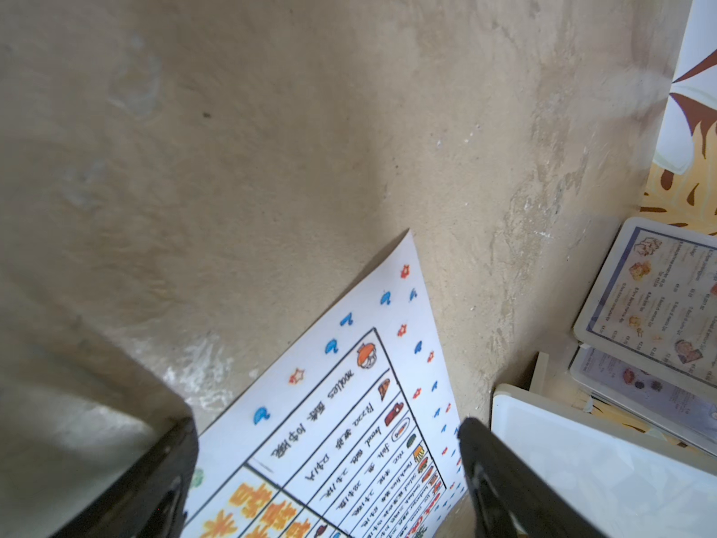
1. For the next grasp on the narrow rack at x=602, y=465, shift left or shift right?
Right, that's it.
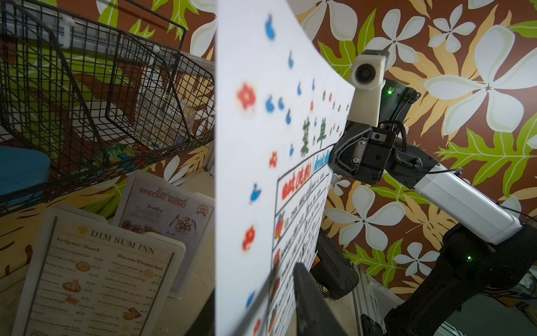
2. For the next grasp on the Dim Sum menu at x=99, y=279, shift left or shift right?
Left, that's it.
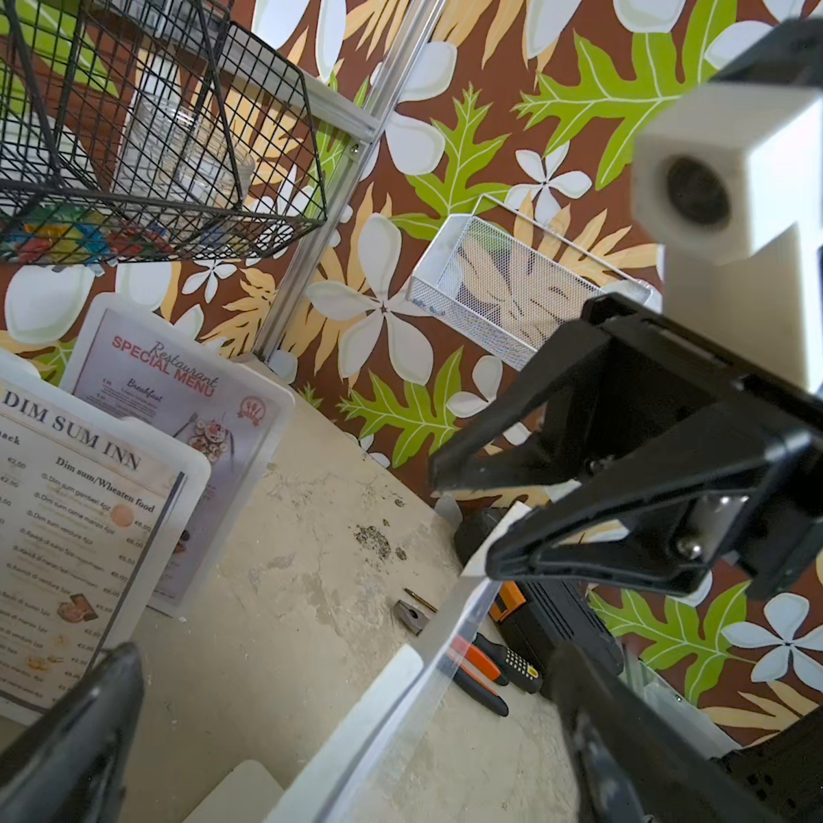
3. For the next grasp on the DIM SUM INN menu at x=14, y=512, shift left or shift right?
Left, that's it.
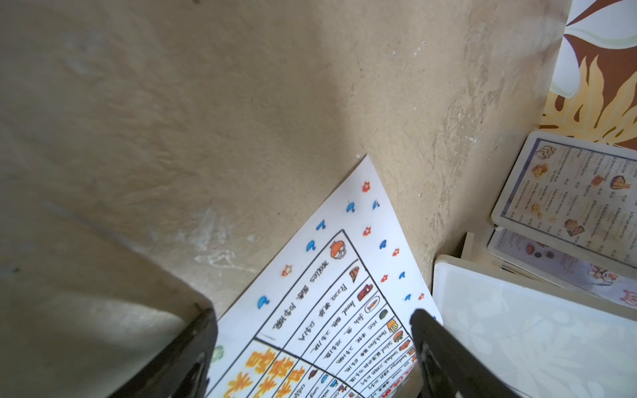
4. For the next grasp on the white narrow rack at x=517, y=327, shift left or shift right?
Right, that's it.
